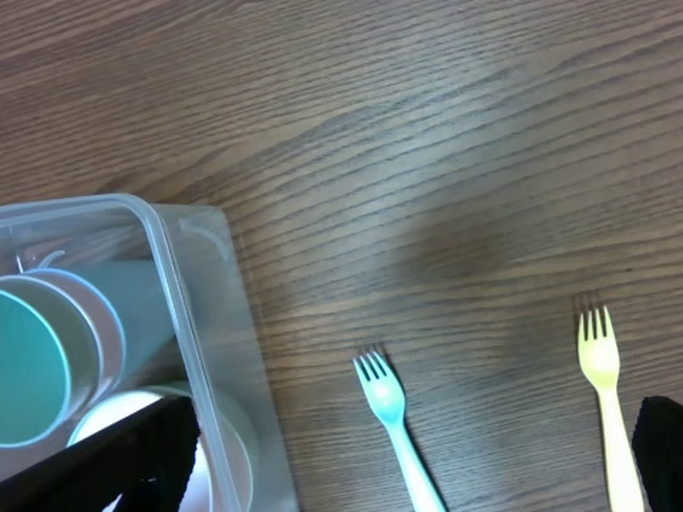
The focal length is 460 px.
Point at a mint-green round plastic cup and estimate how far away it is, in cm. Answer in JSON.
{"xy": [19, 374], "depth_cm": 21.1}
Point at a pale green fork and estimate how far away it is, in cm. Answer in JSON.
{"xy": [598, 347], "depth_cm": 30.1}
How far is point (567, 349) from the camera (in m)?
0.309
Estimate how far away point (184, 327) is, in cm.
22.1
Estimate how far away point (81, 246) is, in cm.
32.1
